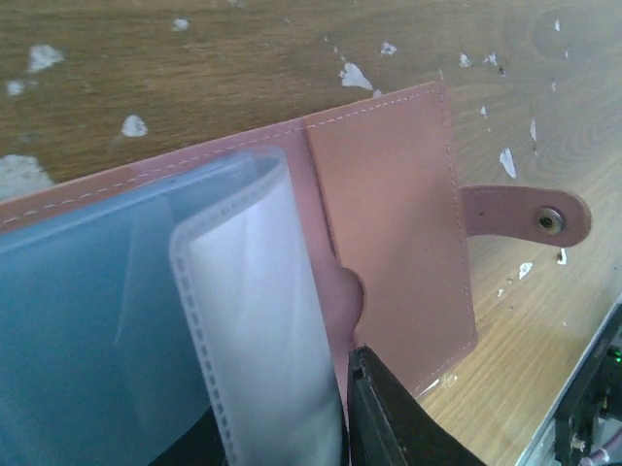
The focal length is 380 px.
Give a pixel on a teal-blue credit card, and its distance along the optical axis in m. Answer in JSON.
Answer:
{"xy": [88, 320], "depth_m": 0.074}

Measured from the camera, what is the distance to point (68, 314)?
0.072 meters

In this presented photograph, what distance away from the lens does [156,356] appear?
83mm

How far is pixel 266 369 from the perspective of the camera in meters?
0.067

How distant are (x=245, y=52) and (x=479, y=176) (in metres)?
0.126

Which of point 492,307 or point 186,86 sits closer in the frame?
point 186,86

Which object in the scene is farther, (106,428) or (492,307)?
(492,307)

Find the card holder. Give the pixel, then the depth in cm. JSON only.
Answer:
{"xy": [389, 223], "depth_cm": 12.7}

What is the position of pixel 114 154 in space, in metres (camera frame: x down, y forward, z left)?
(-0.016, 0.076, 0.039)

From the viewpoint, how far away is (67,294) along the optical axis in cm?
7.1

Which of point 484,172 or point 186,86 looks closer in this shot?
point 186,86

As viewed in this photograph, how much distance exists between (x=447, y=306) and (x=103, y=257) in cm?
13.1

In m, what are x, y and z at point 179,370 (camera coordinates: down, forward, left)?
(0.031, 0.087, 0.030)

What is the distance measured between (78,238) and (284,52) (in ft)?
0.218

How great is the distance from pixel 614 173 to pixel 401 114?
0.313m

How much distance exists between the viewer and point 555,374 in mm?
293

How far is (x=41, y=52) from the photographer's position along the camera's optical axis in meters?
0.066

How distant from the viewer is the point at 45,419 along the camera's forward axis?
0.235 ft

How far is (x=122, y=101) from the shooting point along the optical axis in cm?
7.6
